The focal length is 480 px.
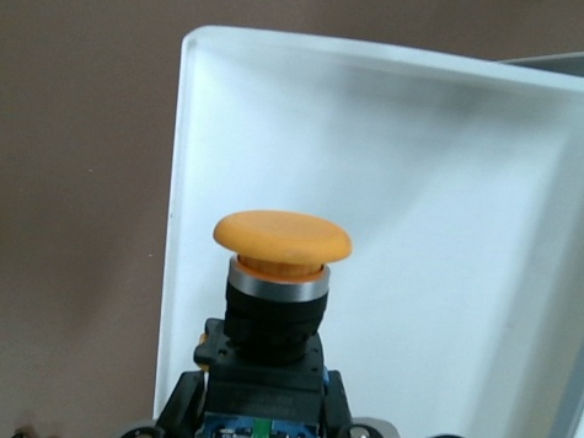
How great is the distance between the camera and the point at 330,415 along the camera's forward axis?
128mm

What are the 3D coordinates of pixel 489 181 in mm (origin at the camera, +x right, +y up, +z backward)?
(98, 19, -234)

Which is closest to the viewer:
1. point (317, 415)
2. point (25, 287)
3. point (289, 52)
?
point (317, 415)

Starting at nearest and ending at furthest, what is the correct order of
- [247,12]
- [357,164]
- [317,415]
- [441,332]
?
1. [317,415]
2. [357,164]
3. [441,332]
4. [247,12]

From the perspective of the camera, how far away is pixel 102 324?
0.478 metres

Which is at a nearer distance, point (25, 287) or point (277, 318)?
point (277, 318)

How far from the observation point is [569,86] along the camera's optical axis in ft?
0.596

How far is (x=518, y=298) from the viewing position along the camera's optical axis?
25.5cm

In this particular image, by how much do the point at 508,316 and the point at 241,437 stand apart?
181mm

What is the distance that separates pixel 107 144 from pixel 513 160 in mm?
336

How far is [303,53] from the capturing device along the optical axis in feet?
0.682

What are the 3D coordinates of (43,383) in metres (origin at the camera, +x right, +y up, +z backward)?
(-0.260, -0.172, -0.492)

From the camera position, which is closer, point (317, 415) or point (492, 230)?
point (317, 415)

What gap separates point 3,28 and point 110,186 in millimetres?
152

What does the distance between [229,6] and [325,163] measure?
0.785 feet

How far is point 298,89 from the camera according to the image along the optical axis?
21.5cm

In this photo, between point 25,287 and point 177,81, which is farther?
point 25,287

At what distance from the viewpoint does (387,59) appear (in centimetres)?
20.5

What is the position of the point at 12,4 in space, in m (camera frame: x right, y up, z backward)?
(-0.225, 0.173, -0.381)

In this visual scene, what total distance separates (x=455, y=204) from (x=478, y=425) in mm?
139

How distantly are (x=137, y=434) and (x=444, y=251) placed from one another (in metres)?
0.178

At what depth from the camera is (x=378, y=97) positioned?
21.9 centimetres

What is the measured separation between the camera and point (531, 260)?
248mm
